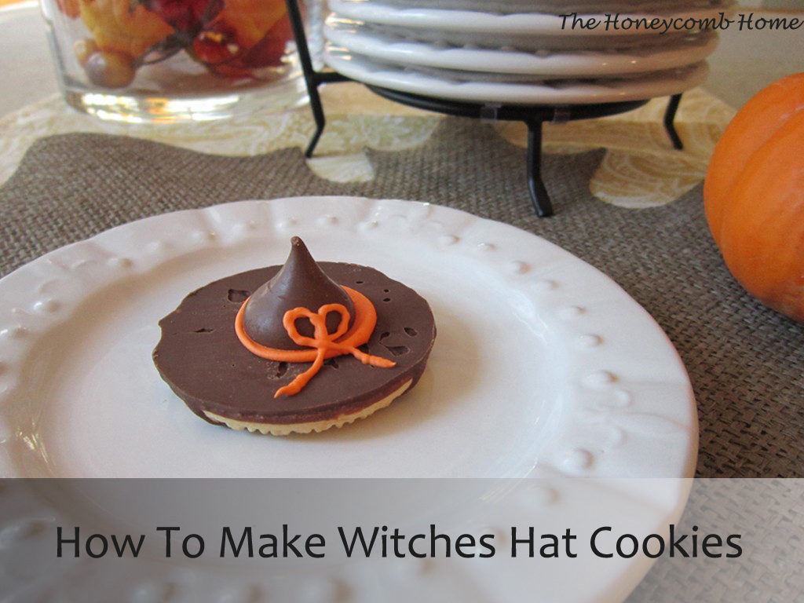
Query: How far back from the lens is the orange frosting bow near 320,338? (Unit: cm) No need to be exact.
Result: 21
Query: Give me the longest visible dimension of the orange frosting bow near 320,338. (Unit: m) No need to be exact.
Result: 0.03
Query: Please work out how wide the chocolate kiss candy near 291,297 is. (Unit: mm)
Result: 22
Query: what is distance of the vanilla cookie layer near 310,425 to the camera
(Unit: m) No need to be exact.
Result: 0.20
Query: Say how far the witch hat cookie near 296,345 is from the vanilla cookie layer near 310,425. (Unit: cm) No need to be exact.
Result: 2
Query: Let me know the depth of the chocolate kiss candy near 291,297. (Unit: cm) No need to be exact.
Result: 21
